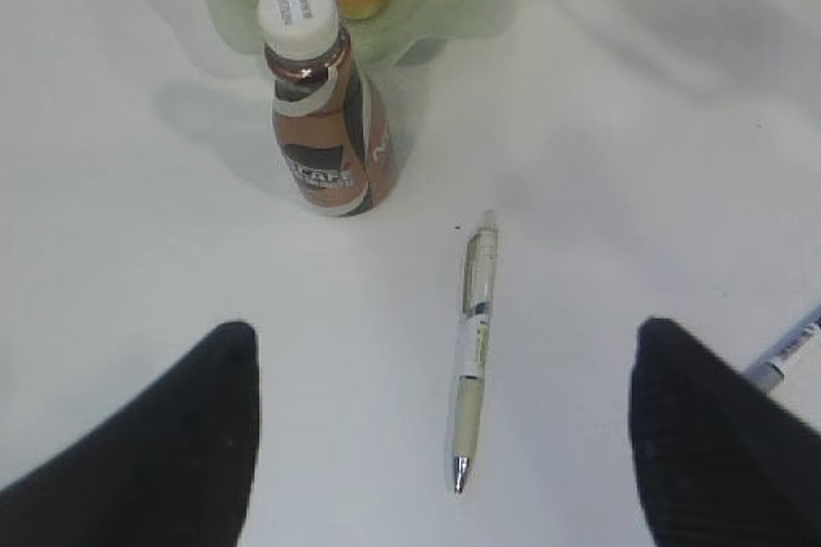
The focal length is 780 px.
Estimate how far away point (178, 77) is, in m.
0.498
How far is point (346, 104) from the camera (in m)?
0.362
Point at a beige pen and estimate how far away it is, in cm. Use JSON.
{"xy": [469, 351], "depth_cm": 40.9}
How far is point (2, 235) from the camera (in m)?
0.455
